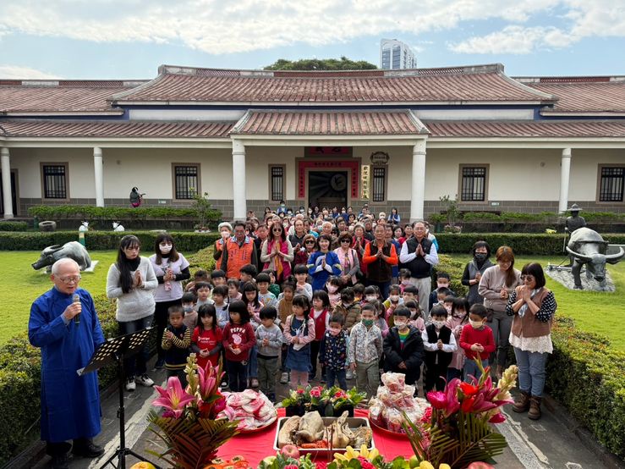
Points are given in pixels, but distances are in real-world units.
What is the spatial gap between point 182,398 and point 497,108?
70.4 ft

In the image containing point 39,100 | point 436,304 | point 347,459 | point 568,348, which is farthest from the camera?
point 39,100

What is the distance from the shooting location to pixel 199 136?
18547 millimetres

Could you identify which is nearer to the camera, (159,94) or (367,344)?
(367,344)

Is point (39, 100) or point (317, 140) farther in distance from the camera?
point (39, 100)

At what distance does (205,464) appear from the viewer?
2428 millimetres

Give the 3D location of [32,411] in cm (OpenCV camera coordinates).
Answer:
(-256, 161, 398)

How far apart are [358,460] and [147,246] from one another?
14098 millimetres

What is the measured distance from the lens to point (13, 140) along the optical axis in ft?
61.4

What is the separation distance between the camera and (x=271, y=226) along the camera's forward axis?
726 cm

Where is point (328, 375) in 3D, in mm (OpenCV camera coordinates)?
(193, 1690, 5227)

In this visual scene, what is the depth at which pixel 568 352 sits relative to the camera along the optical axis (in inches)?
190

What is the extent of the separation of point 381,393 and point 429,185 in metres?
17.3

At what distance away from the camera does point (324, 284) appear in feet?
22.5

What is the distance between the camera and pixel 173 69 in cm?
2484

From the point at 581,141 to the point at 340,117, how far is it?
10.1m

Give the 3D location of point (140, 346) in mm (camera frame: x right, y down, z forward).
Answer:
(-1505, 982, 3816)

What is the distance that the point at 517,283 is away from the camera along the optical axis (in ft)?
18.0

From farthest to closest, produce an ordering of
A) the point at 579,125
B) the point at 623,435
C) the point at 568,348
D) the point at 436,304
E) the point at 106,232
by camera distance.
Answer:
1. the point at 579,125
2. the point at 106,232
3. the point at 436,304
4. the point at 568,348
5. the point at 623,435

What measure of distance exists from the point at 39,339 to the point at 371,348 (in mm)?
3276

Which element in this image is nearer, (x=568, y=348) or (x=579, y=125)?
(x=568, y=348)

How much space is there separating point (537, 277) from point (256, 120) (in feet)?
53.7

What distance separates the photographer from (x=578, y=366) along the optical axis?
4.59m
